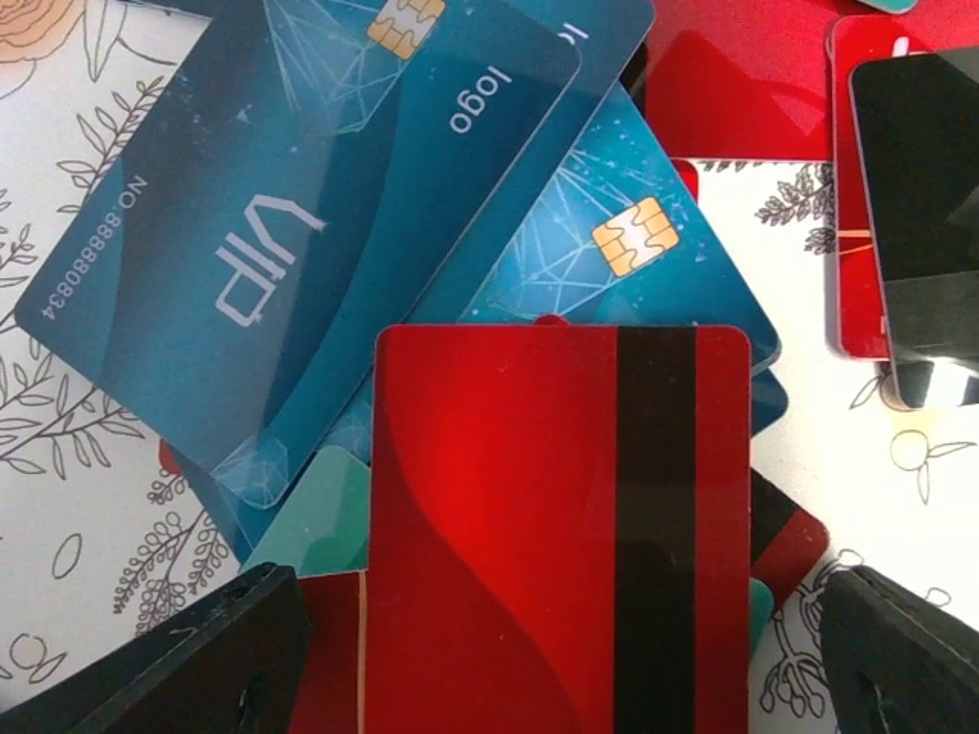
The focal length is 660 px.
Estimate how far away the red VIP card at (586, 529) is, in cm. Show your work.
Physical size ≈ 5.2 cm
Opposite edges: (370, 529), (748, 529)
Size in the image = 748 − 370 = 378 px
Depth = focal length × physical size / size in the image = 660 × 5.2 / 378 = 9.1 cm
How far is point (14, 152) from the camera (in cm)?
11.4
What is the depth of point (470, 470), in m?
0.09
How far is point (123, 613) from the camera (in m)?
0.11
